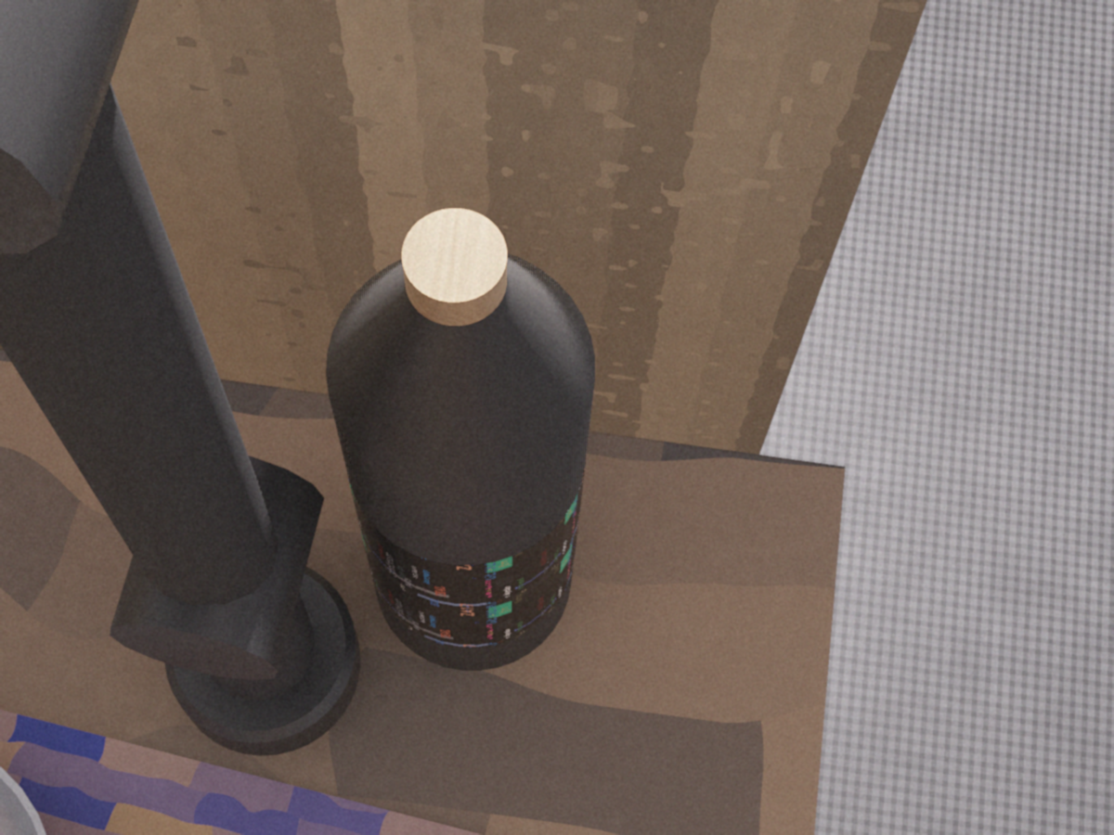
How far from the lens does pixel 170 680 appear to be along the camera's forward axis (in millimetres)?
743

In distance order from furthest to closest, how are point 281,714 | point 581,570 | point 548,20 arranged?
point 548,20
point 581,570
point 281,714

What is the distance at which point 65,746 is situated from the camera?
0.76 m

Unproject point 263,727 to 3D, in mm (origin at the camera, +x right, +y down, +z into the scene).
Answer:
(-121, 128, 733)

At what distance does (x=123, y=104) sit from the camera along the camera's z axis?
1.03m

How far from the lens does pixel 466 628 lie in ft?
2.35

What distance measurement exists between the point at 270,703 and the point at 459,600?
0.365ft

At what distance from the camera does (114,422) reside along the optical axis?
0.45m

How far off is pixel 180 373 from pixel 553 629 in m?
0.36

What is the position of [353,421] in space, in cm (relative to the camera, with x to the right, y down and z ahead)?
(-6.5, 0.1, 56.6)

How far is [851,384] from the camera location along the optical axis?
1.86 m

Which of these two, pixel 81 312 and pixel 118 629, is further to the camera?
pixel 118 629

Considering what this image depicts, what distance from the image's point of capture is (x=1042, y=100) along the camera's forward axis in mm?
1995

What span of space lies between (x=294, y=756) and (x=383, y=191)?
1.409 ft

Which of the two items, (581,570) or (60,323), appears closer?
(60,323)

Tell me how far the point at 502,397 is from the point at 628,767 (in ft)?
0.90

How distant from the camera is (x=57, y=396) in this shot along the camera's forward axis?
1.443 feet
